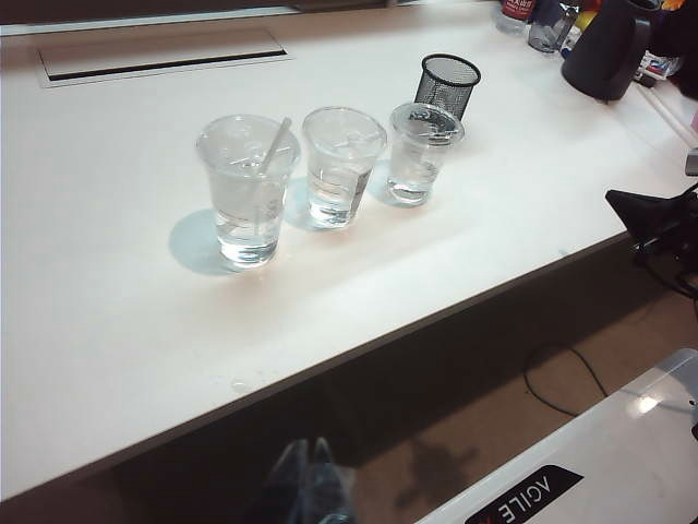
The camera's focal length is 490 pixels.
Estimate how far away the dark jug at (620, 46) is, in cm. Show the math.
Physical size ≈ 12.0 cm
Endpoints: (585, 29), (642, 58)
Apparent size = √((642 − 585)² + (58 − 29)²) = 64 px
Distance = focal length × physical size / apparent size = 490 × 12.0 / 64 = 91.9 cm
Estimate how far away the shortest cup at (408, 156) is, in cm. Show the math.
Physical size ≈ 12.4 cm
Endpoints: (389, 190), (437, 107)
Apparent size = √((437 − 389)² + (190 − 107)²) = 96 px
Distance = focal length × physical size / apparent size = 490 × 12.4 / 96 = 63.3 cm
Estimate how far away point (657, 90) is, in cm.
109.4
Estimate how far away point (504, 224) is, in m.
0.701
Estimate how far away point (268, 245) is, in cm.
55.5
